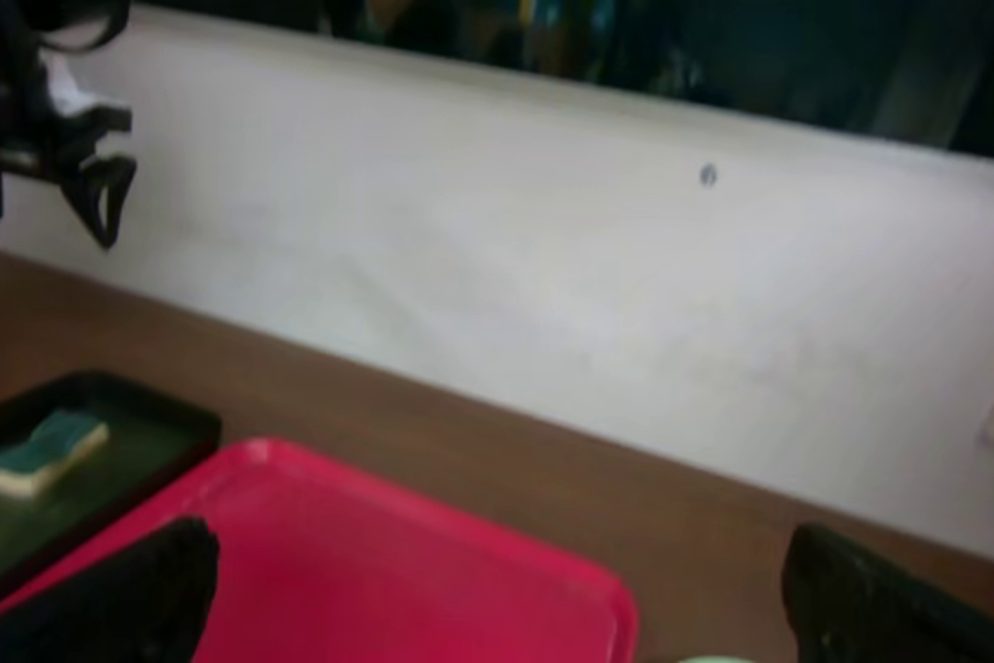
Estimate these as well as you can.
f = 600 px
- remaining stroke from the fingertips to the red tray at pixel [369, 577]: 29.1 cm
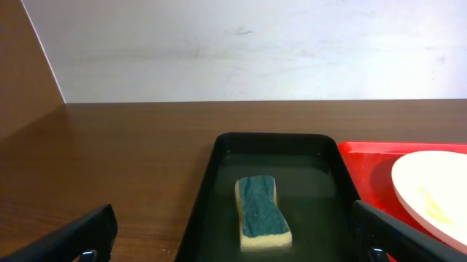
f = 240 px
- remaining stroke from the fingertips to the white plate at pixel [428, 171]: 21.3 cm
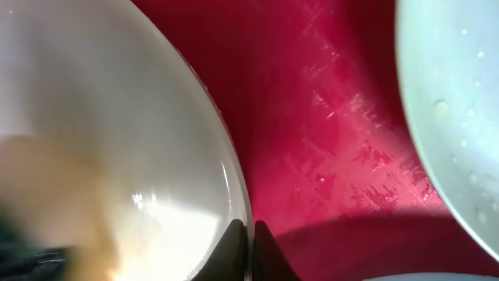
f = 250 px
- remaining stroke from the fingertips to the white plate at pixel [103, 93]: 2.5 cm
